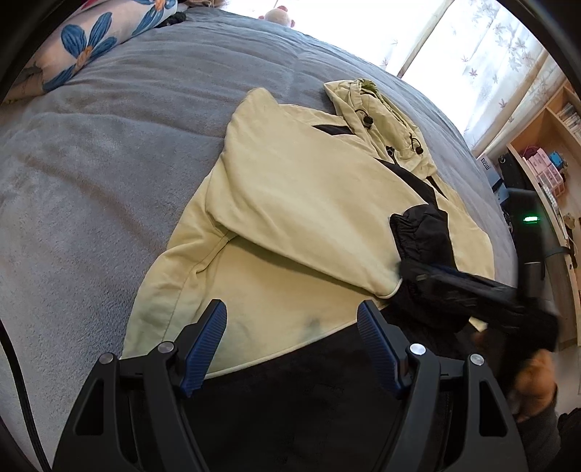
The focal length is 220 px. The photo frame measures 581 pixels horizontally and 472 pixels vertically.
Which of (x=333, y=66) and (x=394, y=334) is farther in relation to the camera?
(x=333, y=66)

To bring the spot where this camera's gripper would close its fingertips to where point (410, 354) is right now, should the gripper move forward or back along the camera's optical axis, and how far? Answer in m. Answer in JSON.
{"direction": "back", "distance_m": 0.062}

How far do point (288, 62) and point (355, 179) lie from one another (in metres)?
0.403

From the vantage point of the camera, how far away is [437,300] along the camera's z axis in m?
0.173

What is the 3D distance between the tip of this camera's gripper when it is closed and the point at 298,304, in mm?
28

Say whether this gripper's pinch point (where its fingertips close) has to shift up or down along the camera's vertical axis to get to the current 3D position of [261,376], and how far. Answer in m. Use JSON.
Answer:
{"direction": "down", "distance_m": 0.045}

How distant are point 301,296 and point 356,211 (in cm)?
11.4

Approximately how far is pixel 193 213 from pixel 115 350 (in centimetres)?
11.0

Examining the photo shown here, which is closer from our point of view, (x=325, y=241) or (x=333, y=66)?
(x=325, y=241)

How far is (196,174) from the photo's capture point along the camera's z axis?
19.0 cm

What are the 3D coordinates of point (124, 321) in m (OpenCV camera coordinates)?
(-0.108, 0.048, 0.112)

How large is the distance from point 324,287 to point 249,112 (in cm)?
20.8

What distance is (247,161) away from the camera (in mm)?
189

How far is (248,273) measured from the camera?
0.508ft

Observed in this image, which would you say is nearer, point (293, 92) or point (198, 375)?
point (198, 375)

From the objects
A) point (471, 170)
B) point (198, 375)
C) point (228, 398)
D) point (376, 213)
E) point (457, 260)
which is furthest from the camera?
point (471, 170)

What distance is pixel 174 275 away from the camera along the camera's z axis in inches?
5.15

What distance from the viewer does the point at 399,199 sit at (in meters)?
0.264

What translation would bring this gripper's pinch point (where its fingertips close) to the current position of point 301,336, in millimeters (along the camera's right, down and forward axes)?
(9, 26, 15)

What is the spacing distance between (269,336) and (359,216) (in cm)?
15.0

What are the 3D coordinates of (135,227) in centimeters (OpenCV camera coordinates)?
(-11.9, -1.6, 14.4)

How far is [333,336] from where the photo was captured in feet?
0.502

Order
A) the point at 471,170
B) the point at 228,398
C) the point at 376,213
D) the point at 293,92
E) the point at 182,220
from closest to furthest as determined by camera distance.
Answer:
1. the point at 228,398
2. the point at 182,220
3. the point at 376,213
4. the point at 293,92
5. the point at 471,170

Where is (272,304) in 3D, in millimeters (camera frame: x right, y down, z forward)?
(-11, 39, 150)

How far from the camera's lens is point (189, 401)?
0.099 m

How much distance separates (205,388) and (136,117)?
11.44 inches

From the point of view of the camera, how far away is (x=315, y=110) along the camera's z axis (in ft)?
1.030
